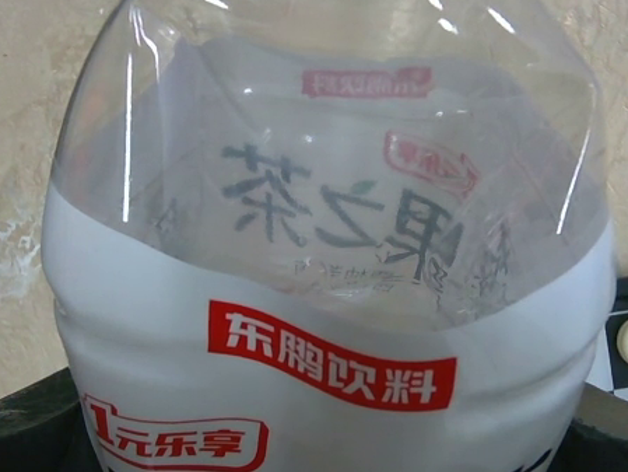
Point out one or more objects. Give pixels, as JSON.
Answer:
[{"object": "bottle", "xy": [323, 258]}]

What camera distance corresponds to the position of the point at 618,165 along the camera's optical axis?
0.279 m

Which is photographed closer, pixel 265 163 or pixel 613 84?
pixel 265 163

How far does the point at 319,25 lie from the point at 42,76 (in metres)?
0.133

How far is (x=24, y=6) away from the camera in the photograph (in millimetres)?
262

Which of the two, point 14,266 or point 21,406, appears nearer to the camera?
point 21,406

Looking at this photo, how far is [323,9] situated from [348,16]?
1.3 cm

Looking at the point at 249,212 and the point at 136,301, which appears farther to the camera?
the point at 249,212

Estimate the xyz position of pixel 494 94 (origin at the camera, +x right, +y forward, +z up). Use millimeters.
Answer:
(90, 274, 70)

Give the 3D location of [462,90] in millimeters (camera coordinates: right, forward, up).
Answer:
(73, 272, 72)

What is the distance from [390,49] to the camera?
0.882ft

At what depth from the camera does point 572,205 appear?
0.905 feet

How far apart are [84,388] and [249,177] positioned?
0.198 metres

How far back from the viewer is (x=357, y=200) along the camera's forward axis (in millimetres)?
261

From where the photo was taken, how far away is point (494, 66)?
27.4 cm

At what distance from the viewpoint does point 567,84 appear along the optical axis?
0.914ft

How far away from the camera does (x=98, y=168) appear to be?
254 millimetres
